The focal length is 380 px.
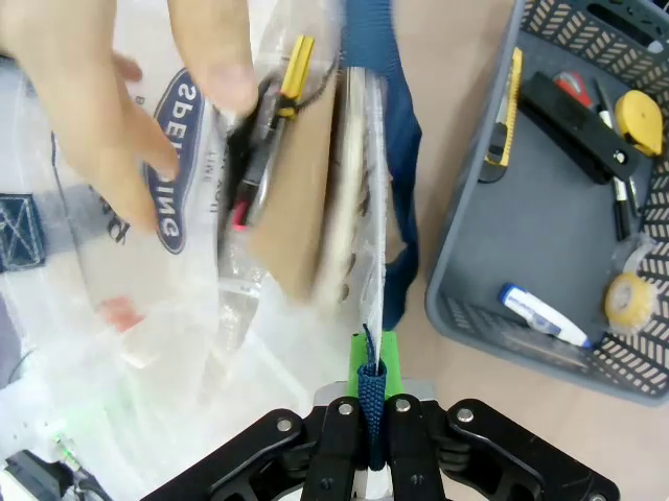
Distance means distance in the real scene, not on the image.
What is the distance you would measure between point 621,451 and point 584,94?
1.337 ft

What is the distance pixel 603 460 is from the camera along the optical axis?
1.050 ft

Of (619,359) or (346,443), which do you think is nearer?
(346,443)

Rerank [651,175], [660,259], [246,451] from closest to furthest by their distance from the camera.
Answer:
[246,451]
[660,259]
[651,175]

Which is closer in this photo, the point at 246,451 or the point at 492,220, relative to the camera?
the point at 246,451

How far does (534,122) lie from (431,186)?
123 millimetres

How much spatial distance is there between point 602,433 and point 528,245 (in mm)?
244

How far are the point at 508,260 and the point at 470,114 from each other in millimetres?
140

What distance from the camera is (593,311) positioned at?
31.5cm

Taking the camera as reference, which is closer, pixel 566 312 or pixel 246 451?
pixel 246 451

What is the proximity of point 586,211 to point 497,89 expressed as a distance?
195 mm

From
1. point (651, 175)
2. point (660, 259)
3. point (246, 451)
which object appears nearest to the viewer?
point (246, 451)

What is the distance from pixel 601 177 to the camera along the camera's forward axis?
0.288 metres

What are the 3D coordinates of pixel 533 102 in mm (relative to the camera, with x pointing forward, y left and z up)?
(285, -176, 138)

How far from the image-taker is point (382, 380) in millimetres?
111

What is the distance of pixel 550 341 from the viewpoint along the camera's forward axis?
28.9 cm

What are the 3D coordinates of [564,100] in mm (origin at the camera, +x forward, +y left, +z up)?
(273, -204, 140)

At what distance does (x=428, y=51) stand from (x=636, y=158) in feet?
0.732

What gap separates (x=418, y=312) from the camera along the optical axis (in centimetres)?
33.8

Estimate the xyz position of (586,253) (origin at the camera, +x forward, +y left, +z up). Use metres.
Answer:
(0.313, -0.246, 0.005)

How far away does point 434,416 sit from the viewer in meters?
0.098

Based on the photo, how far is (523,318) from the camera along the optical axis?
31.6 centimetres

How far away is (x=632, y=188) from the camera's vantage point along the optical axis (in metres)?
0.298
